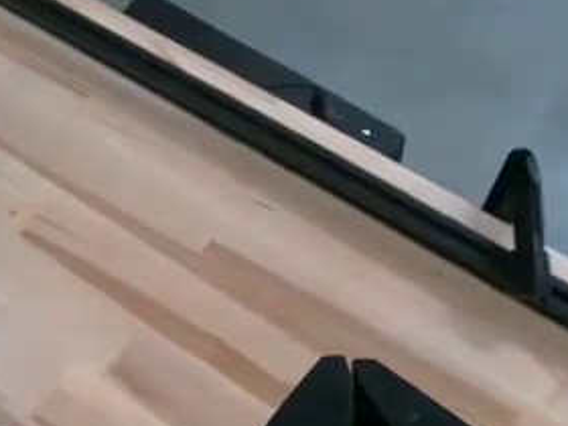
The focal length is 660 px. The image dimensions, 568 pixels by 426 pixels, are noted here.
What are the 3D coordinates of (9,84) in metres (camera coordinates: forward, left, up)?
(0.513, 0.209, 0.097)

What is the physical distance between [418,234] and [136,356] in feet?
0.65

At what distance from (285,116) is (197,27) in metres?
0.53

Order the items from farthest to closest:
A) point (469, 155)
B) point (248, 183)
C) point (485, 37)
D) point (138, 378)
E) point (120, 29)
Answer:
point (485, 37) > point (469, 155) > point (120, 29) > point (248, 183) > point (138, 378)

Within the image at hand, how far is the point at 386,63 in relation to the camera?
4.912ft

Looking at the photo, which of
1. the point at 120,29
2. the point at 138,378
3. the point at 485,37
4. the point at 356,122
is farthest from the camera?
the point at 485,37

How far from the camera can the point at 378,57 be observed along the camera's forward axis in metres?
1.50

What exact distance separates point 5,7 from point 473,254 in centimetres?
40.9

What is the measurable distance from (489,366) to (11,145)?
14.53 inches

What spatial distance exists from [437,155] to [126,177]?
40.36 inches

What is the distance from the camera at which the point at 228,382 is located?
0.41 m

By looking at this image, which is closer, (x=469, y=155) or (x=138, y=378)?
(x=138, y=378)

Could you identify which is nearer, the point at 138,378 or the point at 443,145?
the point at 138,378

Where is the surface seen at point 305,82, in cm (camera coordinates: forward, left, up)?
(89.0, -2.9, 17.2)

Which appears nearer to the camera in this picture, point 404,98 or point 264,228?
point 264,228

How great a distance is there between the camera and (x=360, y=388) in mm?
90

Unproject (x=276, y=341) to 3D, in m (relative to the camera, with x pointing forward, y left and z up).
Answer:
(0.416, 0.004, -0.082)

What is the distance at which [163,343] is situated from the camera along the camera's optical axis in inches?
16.61

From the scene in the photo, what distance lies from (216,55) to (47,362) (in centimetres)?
59.2

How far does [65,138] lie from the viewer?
490 mm

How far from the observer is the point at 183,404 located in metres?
0.41

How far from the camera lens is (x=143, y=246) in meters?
0.45

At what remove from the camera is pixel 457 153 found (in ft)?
4.57
